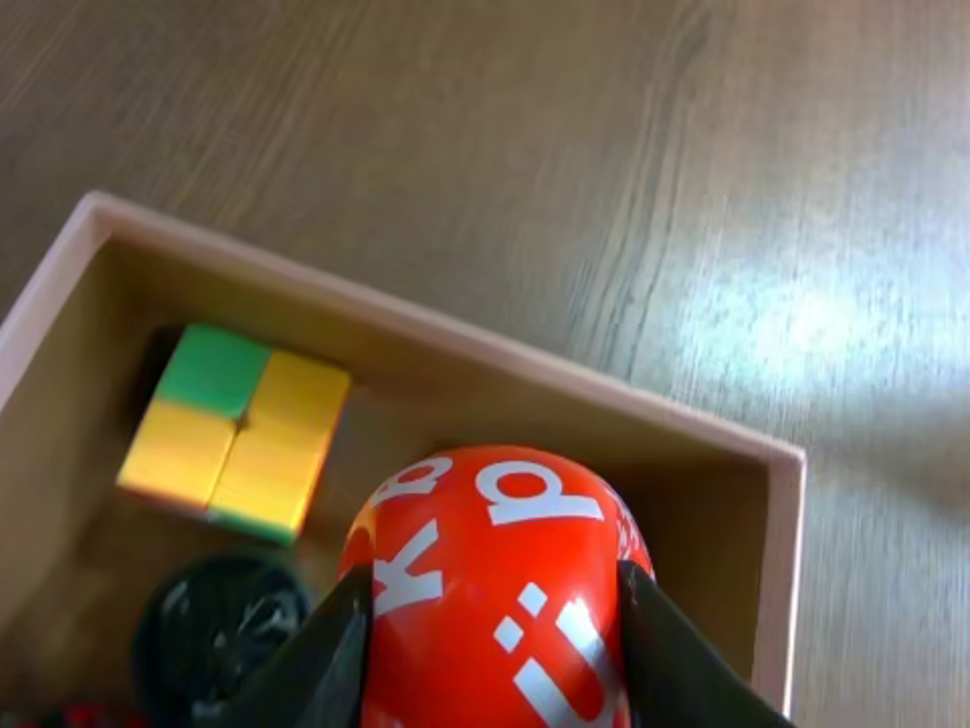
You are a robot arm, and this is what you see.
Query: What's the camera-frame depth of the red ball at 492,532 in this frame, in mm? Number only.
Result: 83
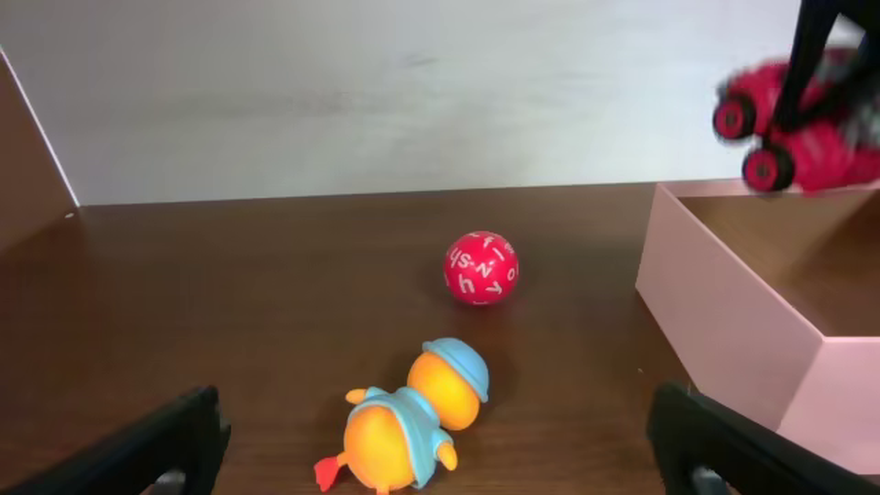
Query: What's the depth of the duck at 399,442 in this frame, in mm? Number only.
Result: 238
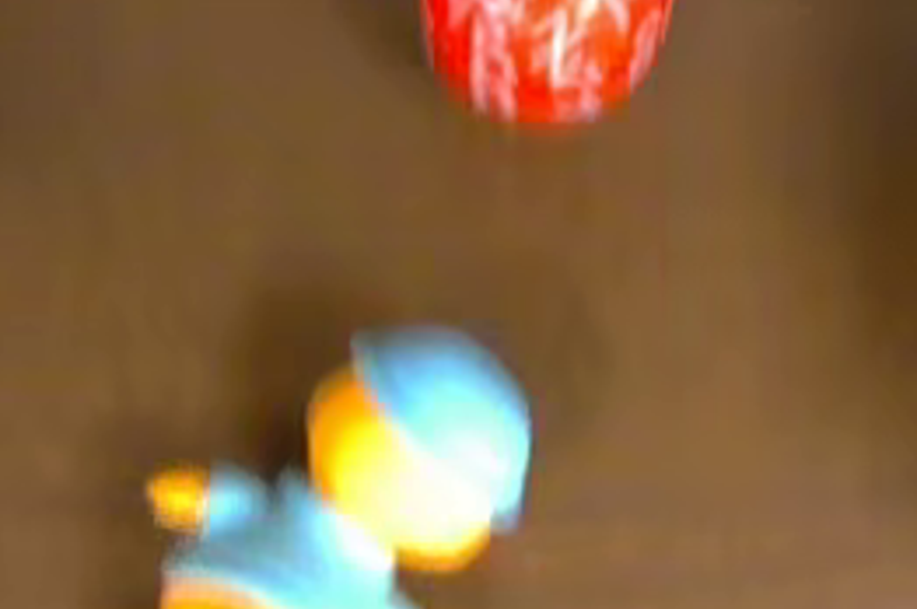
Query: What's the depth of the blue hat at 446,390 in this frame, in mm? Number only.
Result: 267
